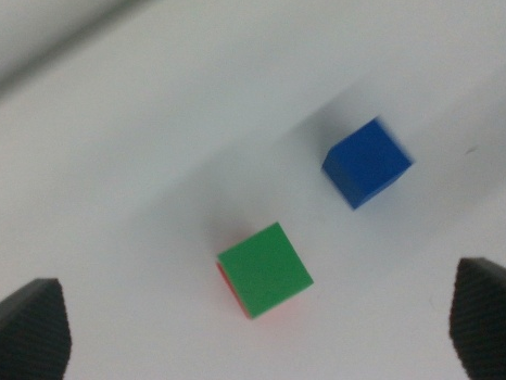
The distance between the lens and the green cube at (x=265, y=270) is 13.5 in.
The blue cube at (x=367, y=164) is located 12.4 in from the end effector's fingertips.
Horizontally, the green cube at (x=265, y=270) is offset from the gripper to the right.
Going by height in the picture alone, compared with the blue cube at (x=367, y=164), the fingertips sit lower.
